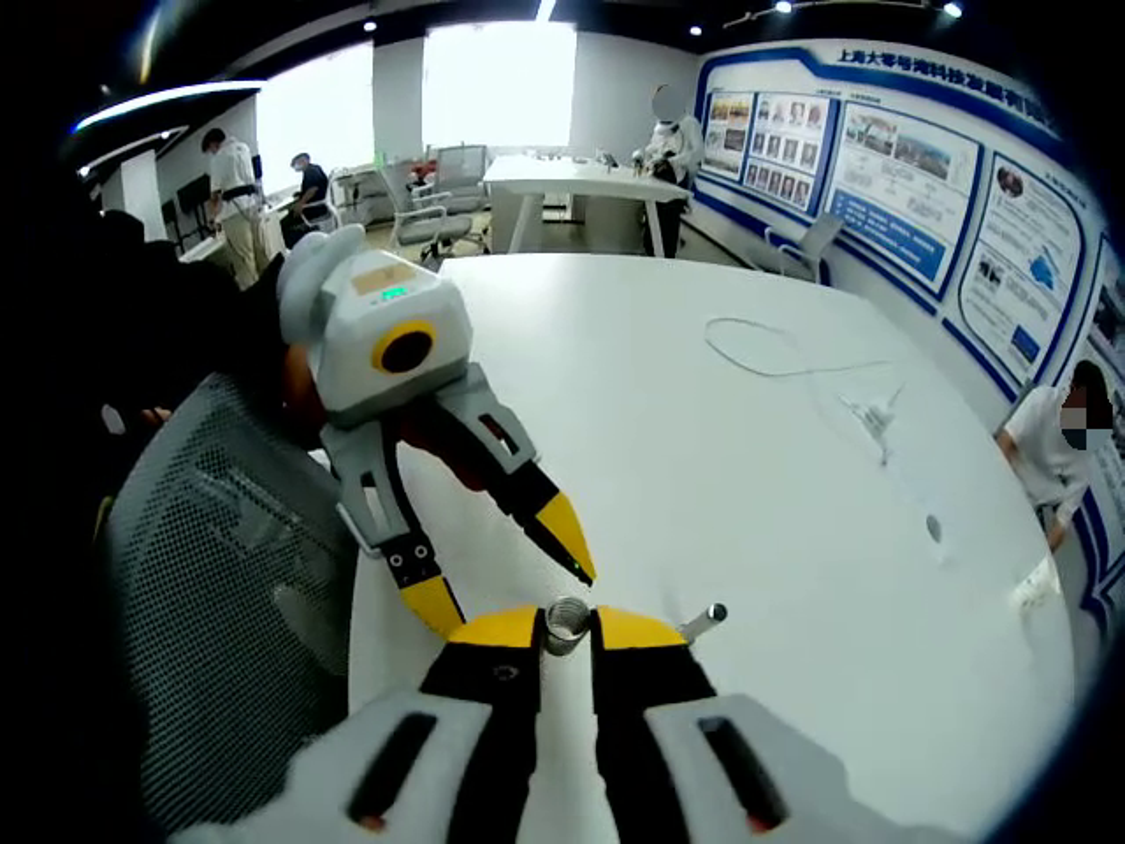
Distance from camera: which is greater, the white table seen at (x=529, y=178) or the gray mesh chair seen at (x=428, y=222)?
the gray mesh chair
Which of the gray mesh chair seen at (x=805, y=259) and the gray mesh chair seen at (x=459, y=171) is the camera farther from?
the gray mesh chair seen at (x=459, y=171)
